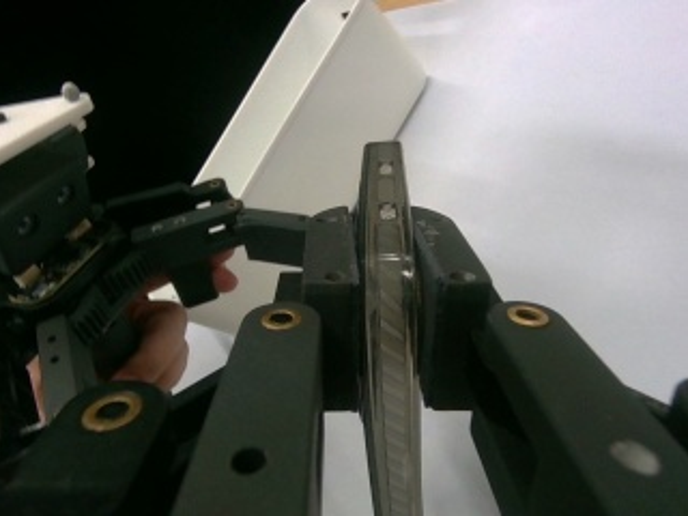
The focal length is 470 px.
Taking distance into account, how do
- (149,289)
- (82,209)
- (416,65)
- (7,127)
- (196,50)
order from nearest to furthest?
1. (7,127)
2. (82,209)
3. (149,289)
4. (416,65)
5. (196,50)

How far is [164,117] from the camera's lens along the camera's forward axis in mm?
915

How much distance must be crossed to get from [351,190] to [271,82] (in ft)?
0.390

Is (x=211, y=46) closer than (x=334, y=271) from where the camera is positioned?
No

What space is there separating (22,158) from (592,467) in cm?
19.3

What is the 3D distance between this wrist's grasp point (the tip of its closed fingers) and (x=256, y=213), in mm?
98

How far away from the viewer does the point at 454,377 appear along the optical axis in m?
0.081

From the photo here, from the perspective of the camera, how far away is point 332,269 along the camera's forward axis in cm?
8.1

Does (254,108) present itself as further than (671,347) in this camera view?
Yes

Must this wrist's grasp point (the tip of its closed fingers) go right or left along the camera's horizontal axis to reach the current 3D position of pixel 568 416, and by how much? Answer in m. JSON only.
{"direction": "right", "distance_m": 0.017}

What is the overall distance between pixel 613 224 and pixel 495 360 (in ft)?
0.654

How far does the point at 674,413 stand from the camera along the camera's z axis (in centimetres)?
6.0

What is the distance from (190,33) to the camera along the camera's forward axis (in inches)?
35.13

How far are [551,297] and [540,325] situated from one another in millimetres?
183

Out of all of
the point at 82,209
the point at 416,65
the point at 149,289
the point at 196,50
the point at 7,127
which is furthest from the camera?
the point at 196,50

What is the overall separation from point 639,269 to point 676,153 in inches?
2.45

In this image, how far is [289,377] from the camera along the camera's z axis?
0.200 ft

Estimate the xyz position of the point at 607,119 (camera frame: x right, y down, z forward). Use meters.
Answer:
(0.147, -0.078, 0.260)

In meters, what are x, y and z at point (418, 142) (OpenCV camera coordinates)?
(0.058, -0.091, 0.369)

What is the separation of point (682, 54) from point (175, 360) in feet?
1.002

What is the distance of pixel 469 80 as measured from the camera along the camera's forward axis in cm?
35.8

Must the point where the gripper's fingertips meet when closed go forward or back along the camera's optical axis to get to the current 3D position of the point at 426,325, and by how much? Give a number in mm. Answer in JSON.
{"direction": "back", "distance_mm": 31}

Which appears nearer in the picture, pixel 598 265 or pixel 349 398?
pixel 349 398

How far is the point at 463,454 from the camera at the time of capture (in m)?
0.235

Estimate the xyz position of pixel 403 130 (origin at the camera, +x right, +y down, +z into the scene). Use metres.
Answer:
(0.049, -0.107, 0.390)

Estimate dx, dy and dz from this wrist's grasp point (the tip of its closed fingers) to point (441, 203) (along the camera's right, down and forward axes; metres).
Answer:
(0.058, -0.044, 0.209)

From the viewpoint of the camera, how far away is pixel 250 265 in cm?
33.9
